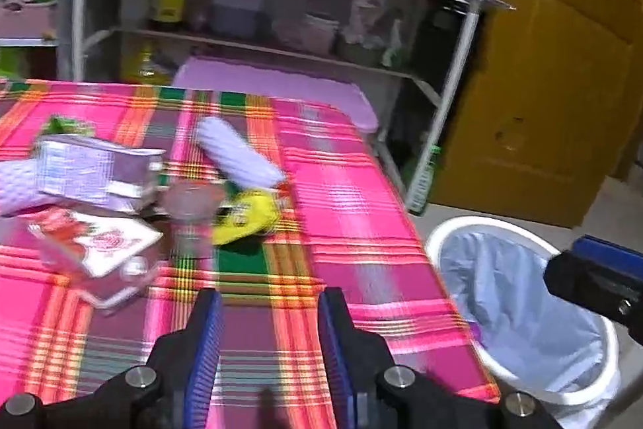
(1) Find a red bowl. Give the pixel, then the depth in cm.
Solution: not visible
(2) Is a white crumpled roll visible? (yes/no)
Solution: yes
(3) Find a red-printed carton and give the pixel.
Solution: (100, 247)
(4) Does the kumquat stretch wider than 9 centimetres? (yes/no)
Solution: not visible
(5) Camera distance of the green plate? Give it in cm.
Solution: not found
